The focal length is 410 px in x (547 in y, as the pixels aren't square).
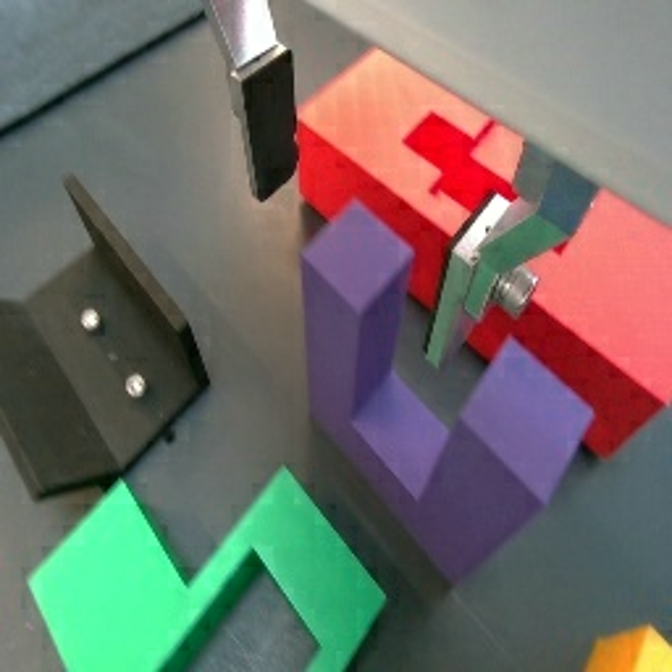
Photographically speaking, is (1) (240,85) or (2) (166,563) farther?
(2) (166,563)

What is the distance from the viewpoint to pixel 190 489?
8.42 inches

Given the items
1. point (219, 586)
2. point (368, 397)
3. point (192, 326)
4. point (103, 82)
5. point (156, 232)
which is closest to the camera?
point (219, 586)

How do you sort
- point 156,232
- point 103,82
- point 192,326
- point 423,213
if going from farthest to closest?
point 103,82
point 156,232
point 192,326
point 423,213

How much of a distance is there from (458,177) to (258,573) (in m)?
0.227

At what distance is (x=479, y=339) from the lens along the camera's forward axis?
0.781 feet

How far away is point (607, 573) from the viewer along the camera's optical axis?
19.7 centimetres

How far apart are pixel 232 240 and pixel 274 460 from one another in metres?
0.128

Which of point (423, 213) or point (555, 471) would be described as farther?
point (423, 213)

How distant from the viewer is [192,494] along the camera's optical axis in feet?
0.698

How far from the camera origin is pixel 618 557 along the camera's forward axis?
20.0 centimetres

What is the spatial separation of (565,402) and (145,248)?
265 mm

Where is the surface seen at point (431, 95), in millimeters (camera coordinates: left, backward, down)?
(-69, -271, -120)

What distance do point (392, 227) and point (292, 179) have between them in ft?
0.339

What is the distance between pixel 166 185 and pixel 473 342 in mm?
240

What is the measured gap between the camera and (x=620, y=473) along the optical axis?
0.714ft

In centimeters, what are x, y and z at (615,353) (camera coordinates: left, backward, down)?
(-13.1, -18.5, 0.6)

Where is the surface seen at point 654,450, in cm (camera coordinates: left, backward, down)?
(-18.0, -22.3, 4.7)

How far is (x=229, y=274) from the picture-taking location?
0.904 ft

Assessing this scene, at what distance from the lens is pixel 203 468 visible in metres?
0.219

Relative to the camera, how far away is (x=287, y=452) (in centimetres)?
22.3

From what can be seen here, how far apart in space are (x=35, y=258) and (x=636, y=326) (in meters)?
0.362

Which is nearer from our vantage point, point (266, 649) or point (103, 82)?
point (266, 649)
